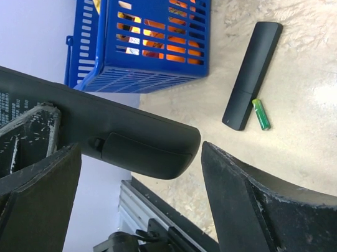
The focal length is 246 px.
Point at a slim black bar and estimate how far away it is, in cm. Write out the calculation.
Position in the image: (251, 74)
Endpoints: (230, 127), (270, 22)
Apparent size = sqrt((270 - 230)^2 + (127 - 22)^2) = 112 px
Actual size: about 14.8 cm
Distance = focal length * actual size / apparent size = 246 * 14.8 / 112 = 32.5 cm
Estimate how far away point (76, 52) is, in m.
0.57
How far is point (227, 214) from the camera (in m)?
0.10
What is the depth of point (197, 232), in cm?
42.1
